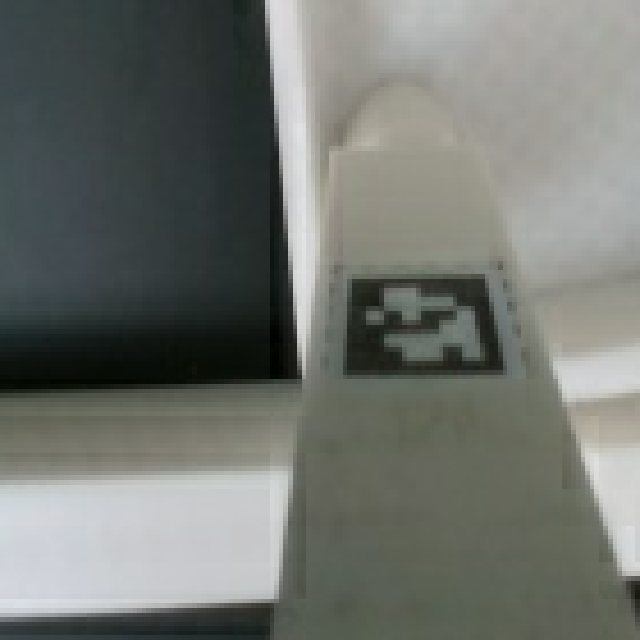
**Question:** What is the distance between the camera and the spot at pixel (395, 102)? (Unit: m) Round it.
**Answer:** I'd estimate 0.17 meters.

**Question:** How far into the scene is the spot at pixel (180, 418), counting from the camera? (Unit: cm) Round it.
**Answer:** 18 centimeters from the camera.

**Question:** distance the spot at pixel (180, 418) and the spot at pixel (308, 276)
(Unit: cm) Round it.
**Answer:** Somewhere around 4 centimeters.

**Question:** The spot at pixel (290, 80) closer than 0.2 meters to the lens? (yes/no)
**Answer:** Yes.

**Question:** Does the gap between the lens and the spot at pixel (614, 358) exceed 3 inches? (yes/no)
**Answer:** Yes.

